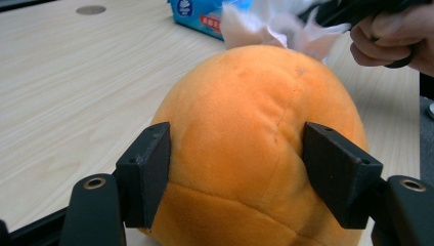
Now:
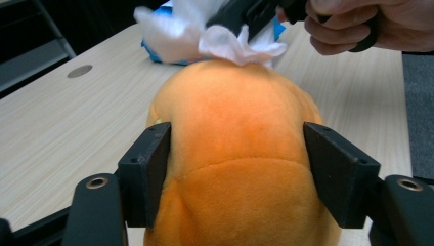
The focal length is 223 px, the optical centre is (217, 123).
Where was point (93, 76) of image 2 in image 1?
[106, 19]
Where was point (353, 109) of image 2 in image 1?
[373, 116]
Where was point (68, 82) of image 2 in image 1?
[75, 18]
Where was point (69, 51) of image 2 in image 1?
out of view
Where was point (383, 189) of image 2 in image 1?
on the gripper
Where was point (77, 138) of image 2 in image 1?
[85, 78]
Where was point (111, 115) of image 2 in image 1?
[125, 63]
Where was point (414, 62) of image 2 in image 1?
hidden
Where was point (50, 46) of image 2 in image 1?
out of view
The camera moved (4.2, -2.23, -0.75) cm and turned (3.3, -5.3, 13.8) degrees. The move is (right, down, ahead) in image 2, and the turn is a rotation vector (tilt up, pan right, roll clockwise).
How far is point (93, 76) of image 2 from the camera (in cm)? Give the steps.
In image 1: (106, 19)
Lens distortion: small
With the camera's turn undone = (106, 19) rotated by (-3.3, 5.3, -13.8) degrees = (114, 63)
Shift in x = 114 - 93 = 21 px
Pixels from centre = 114 - 217 = -103 px
Depth = (focal length × move right - pixels from centre × move ahead) / shift = (223 × 4.2 - (-103) × (-0.75)) / 21 = (936.6 - 77.25) / 21 = 859.35 / 21 = 40.9 cm
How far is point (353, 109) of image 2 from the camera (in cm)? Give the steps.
In image 1: (373, 116)
Lens distortion: small
With the camera's turn undone = (373, 116) rotated by (-3.3, 5.3, -13.8) degrees = (400, 87)
Shift in x = 400 - 353 = 47 px
Pixels from centre = 400 - 217 = 183 px
Depth = (focal length × move right - pixels from centre × move ahead) / shift = (223 × 4.2 - 183 × (-0.75)) / 47 = (936.6 - (-137.25)) / 47 = 1073.85 / 47 = 22.8 cm
